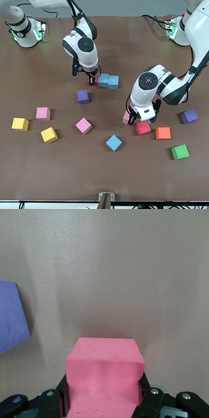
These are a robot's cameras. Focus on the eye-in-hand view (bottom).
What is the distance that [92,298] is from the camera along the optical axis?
0.587 feet

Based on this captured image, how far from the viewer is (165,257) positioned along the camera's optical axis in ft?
0.56

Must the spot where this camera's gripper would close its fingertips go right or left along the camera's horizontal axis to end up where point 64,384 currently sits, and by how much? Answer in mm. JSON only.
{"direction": "left", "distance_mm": 31}

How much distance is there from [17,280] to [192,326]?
0.19m

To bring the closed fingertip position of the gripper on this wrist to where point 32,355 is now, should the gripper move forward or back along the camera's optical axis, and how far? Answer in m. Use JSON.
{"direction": "forward", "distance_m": 0.020}

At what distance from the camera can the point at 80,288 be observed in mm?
178

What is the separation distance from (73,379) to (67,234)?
137mm

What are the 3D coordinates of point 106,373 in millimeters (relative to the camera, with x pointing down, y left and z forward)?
(45, -1, 126)

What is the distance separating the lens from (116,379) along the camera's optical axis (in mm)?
126

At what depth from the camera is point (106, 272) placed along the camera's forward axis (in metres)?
0.17

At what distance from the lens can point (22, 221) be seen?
0.559 ft

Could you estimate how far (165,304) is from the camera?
0.18 metres

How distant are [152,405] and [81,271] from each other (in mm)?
136

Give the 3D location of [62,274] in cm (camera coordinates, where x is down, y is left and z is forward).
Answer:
(-4.0, 4.3, 17.7)

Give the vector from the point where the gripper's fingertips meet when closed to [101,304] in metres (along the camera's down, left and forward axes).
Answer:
(-0.070, 0.004, 0.016)

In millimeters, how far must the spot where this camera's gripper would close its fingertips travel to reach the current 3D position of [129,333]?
50

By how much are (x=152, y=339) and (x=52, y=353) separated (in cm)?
10.9

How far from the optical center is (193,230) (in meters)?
0.17

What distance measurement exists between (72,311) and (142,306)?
7.5 centimetres

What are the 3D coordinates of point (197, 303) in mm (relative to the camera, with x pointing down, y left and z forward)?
(-11, -103, 178)

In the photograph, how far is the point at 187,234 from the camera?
169mm

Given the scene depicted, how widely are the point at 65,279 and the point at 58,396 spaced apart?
0.365 feet
